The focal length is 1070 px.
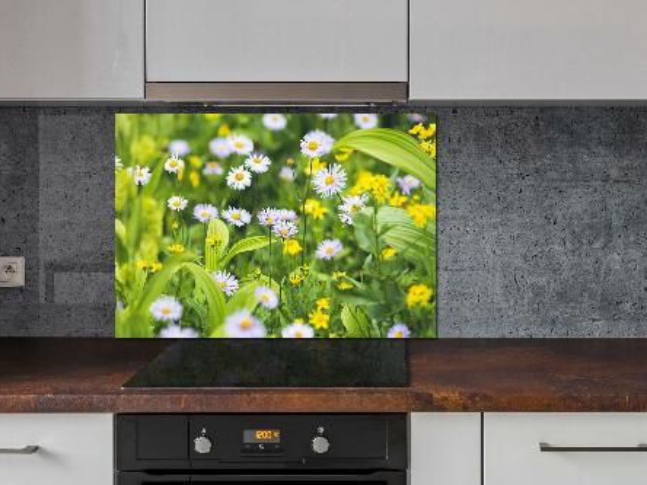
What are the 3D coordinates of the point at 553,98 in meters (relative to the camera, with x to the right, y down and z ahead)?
(0.46, -0.29, 2.13)

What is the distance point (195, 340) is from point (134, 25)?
2.51ft

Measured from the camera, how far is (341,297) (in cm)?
255

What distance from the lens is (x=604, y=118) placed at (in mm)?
2484

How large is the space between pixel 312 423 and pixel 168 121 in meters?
0.96

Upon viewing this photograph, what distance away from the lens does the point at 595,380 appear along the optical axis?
1953 millimetres

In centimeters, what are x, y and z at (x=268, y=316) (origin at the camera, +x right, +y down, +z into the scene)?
(-13, 18, 257)

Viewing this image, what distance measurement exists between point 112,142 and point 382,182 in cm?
64

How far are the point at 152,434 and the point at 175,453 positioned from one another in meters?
0.05

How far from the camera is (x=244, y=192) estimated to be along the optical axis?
8.39 feet

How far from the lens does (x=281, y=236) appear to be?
101 inches

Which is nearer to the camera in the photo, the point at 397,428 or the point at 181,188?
the point at 397,428

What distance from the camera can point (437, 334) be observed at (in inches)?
100

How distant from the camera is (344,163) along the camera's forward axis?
8.27ft

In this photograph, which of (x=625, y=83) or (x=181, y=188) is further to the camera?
(x=181, y=188)

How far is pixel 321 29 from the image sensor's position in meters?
2.16

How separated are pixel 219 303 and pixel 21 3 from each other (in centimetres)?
81

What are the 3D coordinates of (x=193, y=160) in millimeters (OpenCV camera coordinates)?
(-305, -192, 2556)

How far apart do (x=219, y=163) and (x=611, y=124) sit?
36.5 inches

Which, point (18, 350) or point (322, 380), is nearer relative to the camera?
point (322, 380)

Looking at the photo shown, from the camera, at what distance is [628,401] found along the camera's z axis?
183 cm
